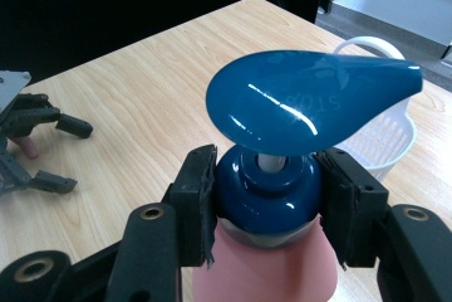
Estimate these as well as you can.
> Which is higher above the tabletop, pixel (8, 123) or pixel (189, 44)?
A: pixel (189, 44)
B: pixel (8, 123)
B
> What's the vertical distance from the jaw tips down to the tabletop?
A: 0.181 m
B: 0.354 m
A
